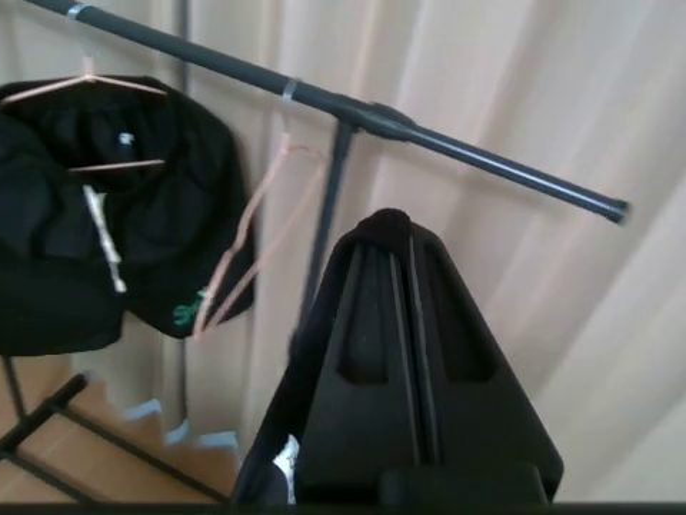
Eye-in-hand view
range the surface at column 613, row 110 to the surface at column 612, row 175: 91 mm.
the surface at column 3, row 404 depth (from camera): 1375 mm.
the surface at column 17, row 415 or the surface at column 672, row 335 farther away: The surface at column 17, row 415.
camera depth of the surface at column 107, row 178: 713 mm.
depth of the surface at column 612, row 175: 608 mm.
nearer to lens (the surface at column 613, row 110 / the surface at column 327, row 33): The surface at column 613, row 110.
